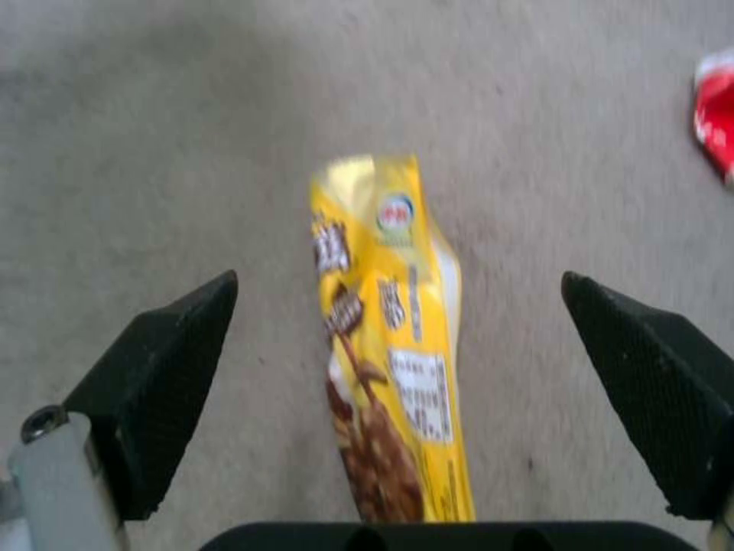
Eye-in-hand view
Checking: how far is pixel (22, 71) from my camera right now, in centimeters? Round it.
25 cm

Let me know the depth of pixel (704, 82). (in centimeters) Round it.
29 cm

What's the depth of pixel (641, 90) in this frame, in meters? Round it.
0.29 m

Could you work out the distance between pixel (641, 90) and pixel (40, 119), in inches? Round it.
17 in

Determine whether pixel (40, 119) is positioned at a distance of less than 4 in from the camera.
no

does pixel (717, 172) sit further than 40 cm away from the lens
no

